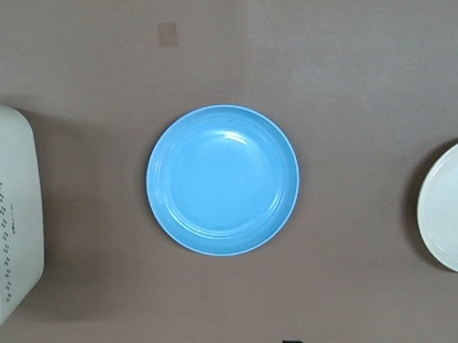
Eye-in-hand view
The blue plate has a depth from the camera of 57.2 cm.
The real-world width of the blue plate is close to 19.9 cm.
